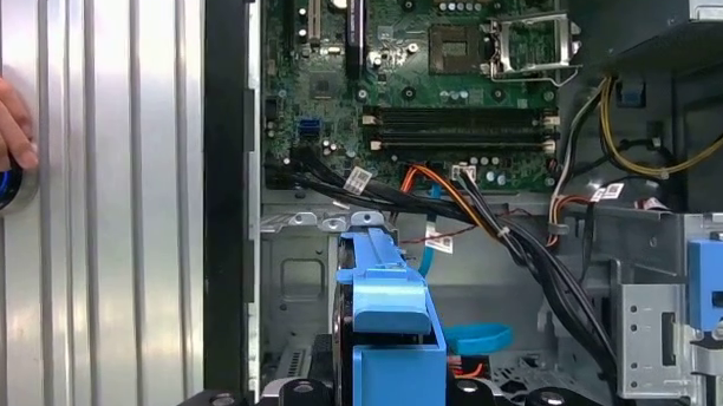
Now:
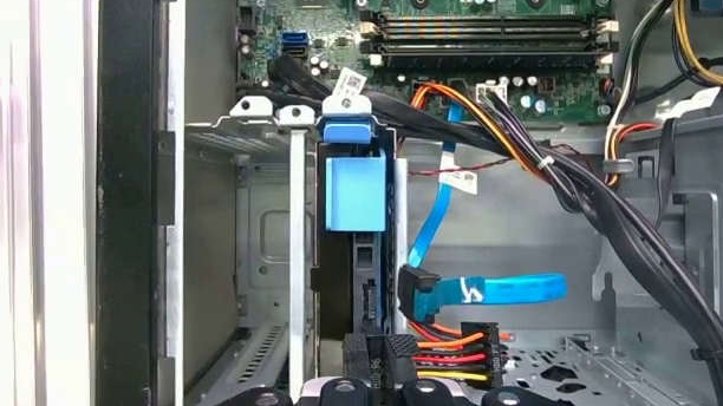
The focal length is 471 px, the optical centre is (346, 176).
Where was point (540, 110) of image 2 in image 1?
[501, 182]
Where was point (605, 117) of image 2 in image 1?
[550, 187]
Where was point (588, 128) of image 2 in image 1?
[538, 194]
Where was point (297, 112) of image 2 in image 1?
[334, 223]
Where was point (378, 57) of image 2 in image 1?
[377, 143]
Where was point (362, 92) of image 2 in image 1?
[368, 182]
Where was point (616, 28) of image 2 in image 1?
[557, 122]
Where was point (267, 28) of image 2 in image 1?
[287, 114]
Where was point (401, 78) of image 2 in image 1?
[394, 158]
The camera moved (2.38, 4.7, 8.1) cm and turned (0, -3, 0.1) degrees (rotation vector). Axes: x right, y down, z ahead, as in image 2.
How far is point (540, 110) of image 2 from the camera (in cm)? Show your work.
Match in image 1: (501, 182)
Lens distortion: small
Without the rotation = (501, 182) rotated by (0, 3, -0.1) degrees = (529, 182)
Shift in y = 182 - 110 = 72 px
Pixels from centre = 182 - 176 = 6 px
Depth = (focal length * move down - pixels from centre * move ahead) / shift = (471 * 4.7 - 6 * 8.1) / 72 = (2213.7 - 48.6) / 72 = 2165.1 / 72 = 30.1 cm
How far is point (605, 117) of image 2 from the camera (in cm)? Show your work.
Match in image 1: (550, 187)
Lens distortion: small
Without the rotation = (550, 187) rotated by (0, 3, -0.1) degrees = (580, 187)
Shift in y = 187 - 117 = 70 px
Pixels from centre = 187 - 176 = 11 px
Depth = (focal length * move down - pixels from centre * move ahead) / shift = (471 * 4.7 - 11 * 8.1) / 70 = (2213.7 - 89.1) / 70 = 2124.6 / 70 = 30.4 cm
